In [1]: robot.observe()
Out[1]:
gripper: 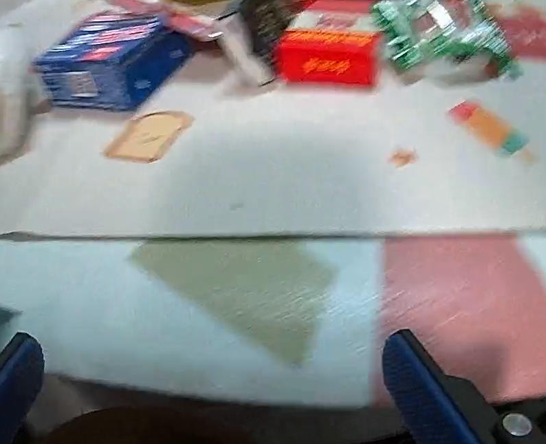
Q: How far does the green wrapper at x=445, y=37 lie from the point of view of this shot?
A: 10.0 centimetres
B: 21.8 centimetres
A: B
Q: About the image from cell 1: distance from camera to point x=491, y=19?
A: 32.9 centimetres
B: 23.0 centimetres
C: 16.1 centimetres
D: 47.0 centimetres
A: B
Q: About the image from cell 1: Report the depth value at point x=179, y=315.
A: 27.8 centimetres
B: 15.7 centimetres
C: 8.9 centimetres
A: B
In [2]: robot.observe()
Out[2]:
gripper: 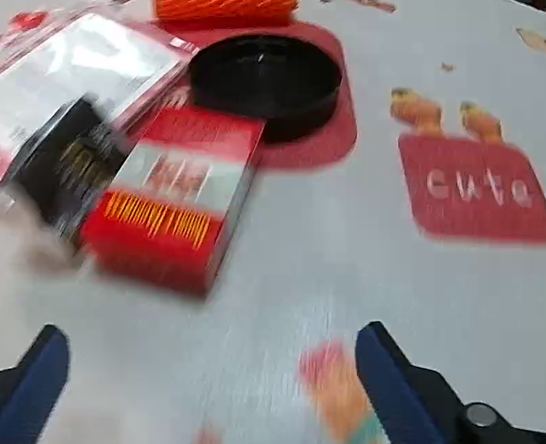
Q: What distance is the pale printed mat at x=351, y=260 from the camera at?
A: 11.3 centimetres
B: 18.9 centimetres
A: B
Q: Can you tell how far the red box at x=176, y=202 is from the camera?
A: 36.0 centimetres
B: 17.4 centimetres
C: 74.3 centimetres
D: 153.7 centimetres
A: B
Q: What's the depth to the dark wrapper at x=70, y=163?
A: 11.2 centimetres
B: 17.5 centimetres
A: B
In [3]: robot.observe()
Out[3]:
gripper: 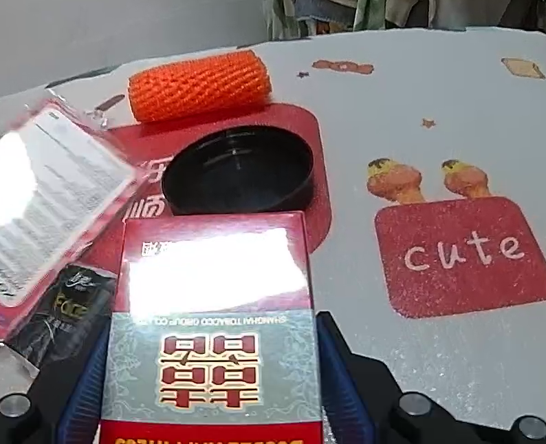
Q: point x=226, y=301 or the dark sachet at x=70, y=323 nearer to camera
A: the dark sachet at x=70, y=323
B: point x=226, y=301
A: B
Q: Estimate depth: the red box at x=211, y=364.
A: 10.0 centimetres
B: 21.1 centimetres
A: A
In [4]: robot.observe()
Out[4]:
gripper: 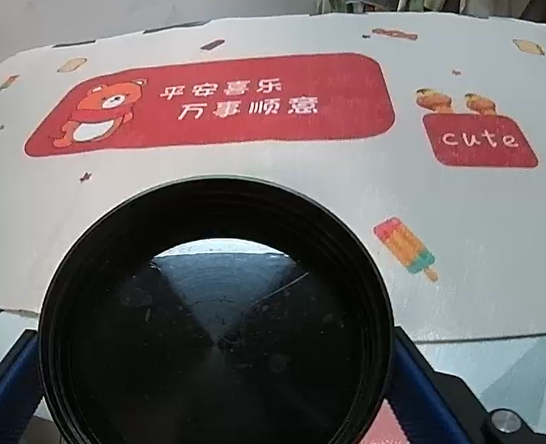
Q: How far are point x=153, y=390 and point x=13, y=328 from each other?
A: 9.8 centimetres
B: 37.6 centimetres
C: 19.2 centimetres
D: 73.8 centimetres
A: C
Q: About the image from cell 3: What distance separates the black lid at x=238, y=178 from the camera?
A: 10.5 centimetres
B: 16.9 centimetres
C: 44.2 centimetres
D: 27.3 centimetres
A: D
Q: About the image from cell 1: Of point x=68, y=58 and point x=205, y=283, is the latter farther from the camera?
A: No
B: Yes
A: A
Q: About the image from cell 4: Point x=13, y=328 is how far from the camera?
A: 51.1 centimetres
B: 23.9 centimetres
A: B
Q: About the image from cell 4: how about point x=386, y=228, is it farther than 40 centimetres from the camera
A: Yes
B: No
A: B
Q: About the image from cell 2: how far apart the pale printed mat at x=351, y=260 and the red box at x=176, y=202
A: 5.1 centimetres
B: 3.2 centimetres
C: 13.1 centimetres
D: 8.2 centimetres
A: D
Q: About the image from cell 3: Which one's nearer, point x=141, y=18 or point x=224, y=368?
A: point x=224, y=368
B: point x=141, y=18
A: A
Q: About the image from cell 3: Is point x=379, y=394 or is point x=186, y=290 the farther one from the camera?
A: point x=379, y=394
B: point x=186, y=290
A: B
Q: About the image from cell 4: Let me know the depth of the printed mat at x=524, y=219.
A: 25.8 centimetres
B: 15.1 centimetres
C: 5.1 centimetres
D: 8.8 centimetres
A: A
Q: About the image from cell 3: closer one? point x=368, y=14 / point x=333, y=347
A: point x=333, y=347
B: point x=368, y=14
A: A
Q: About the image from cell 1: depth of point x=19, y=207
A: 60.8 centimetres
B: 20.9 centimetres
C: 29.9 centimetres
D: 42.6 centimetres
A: B
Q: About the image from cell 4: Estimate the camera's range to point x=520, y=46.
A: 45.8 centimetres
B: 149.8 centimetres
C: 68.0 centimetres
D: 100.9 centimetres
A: A
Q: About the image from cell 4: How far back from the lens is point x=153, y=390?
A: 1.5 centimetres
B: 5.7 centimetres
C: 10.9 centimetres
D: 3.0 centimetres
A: C
